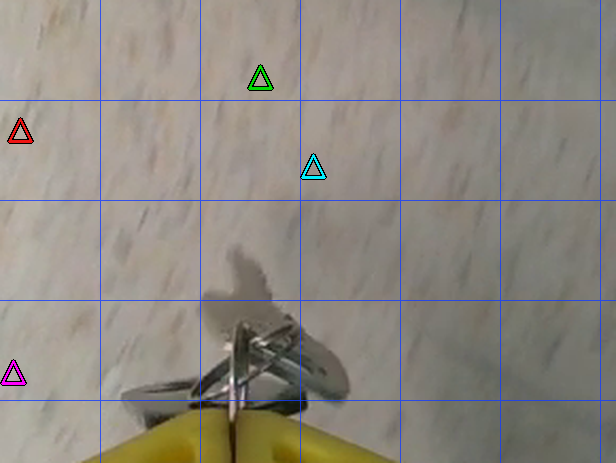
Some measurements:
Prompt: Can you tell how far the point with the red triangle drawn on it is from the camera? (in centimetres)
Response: 18.1 cm.

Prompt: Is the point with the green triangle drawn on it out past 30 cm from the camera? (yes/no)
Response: No.

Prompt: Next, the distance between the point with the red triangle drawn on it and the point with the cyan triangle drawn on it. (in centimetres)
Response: 6.6 cm.

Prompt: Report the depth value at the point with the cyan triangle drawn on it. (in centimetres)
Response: 18.4 cm.

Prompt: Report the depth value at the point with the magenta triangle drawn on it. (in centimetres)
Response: 18.2 cm.

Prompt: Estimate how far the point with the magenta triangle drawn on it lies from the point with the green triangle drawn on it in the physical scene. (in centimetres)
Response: 8.5 cm.

